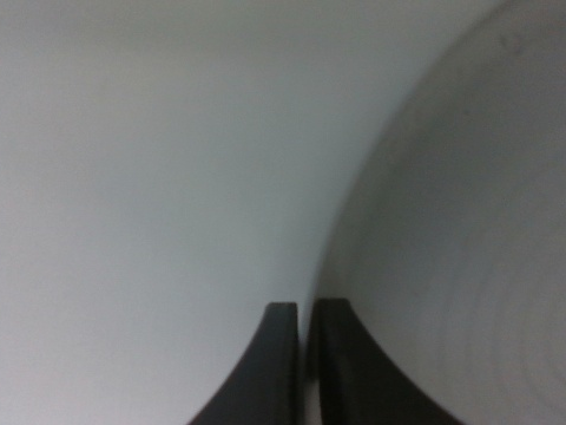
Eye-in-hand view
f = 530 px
Query: Check which of the point at (159, 405) and the point at (126, 137) is farther from the camera.
Result: The point at (159, 405)
Query: please estimate depth for the point at (46, 247)
[millimetres]
Result: 138 mm
Query: Could you estimate how far the point at (226, 374) is from the camera? [millimetres]
Result: 151 mm
Query: How far back from the lens is the point at (357, 266)? [millimetres]
Result: 137 mm
Query: Estimate depth: the point at (283, 118). [millimetres]
Result: 133 mm
Query: Estimate the true distance between the point at (226, 374) and the point at (357, 266). [millimetres]
Result: 50 mm
Query: Need depth of the point at (394, 250) from the camera. [millimetres]
Result: 134 mm
